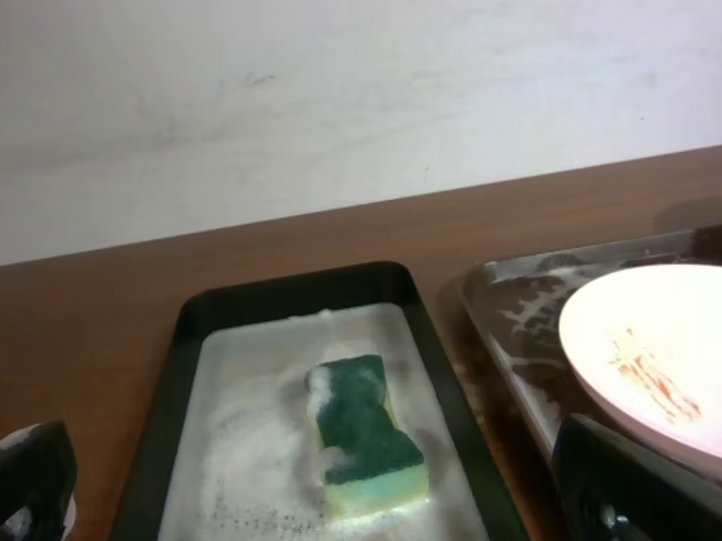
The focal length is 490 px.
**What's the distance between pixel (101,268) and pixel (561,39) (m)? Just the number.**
0.591

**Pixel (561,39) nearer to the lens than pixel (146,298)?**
no

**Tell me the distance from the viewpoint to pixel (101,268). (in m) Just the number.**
0.559

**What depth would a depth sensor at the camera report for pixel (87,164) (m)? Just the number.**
0.553

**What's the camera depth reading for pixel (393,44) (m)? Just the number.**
0.539

